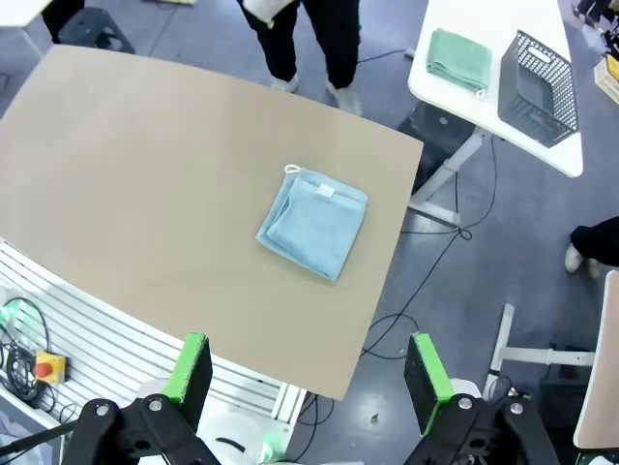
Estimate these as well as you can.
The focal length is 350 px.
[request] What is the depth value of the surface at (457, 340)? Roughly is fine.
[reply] 156 cm
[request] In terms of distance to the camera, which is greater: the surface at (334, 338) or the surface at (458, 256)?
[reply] the surface at (458, 256)
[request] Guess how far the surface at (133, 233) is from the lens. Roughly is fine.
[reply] 68 cm
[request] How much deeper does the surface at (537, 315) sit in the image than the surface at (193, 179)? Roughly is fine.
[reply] 89 cm
